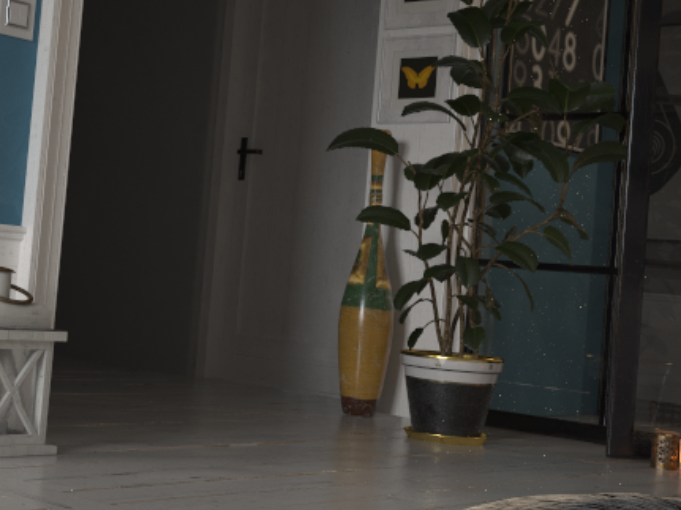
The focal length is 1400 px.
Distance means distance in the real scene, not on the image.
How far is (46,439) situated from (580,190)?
2385 millimetres

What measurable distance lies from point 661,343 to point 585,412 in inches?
25.2

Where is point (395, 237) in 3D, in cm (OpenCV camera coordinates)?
(22, -7, 569)

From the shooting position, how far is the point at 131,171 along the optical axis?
7.07 m

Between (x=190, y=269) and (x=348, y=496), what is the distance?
347cm

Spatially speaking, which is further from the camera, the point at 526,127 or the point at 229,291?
the point at 229,291

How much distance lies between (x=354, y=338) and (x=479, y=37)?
1253 millimetres

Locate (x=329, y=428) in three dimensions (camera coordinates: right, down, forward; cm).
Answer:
(-4, 60, 491)

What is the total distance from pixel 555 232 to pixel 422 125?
1.00m

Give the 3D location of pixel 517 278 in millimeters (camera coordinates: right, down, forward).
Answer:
(684, 90, 5508)

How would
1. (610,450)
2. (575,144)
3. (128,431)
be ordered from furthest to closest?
(575,144)
(610,450)
(128,431)

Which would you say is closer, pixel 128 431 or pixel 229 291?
pixel 128 431

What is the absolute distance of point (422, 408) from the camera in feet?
15.8

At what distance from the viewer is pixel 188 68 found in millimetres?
6862

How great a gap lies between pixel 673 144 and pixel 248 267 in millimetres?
2521

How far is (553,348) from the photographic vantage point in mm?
5390

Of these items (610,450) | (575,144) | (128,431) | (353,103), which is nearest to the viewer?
(128,431)

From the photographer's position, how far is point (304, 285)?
21.2ft

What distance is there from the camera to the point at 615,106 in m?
5.29

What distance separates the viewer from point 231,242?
6756mm

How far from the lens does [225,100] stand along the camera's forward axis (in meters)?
6.75

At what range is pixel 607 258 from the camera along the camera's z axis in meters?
5.28

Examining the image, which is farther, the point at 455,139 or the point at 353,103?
the point at 353,103
